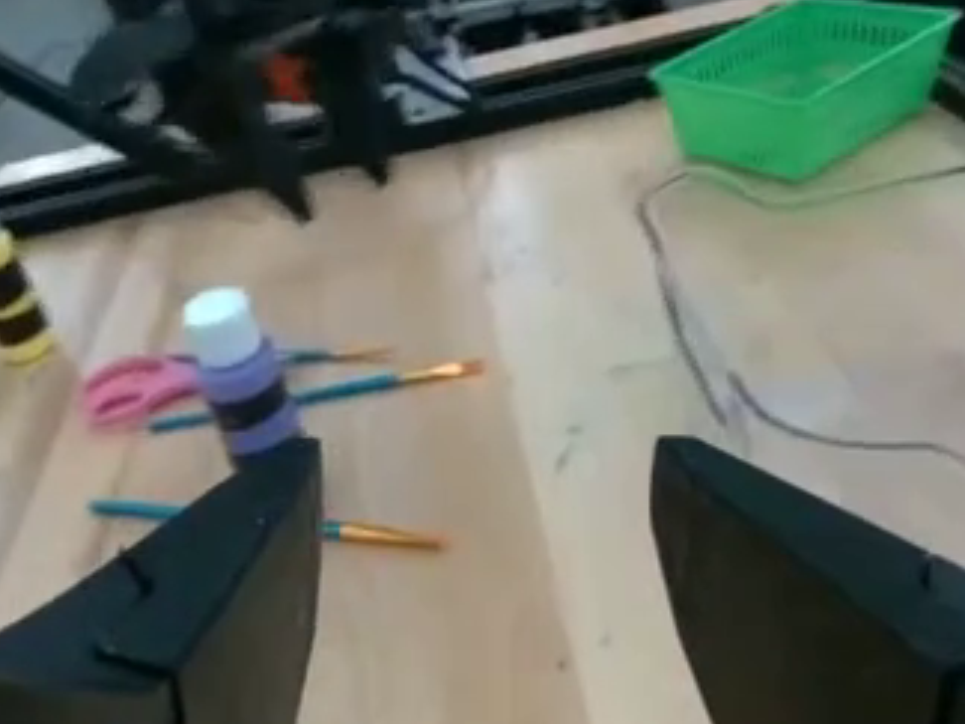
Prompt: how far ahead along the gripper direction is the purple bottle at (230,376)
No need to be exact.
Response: Approximately 24 cm.

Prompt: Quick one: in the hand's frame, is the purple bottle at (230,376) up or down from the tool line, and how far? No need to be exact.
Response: You'd move 10 cm down.

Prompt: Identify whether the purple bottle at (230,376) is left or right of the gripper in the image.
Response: Looks like left.

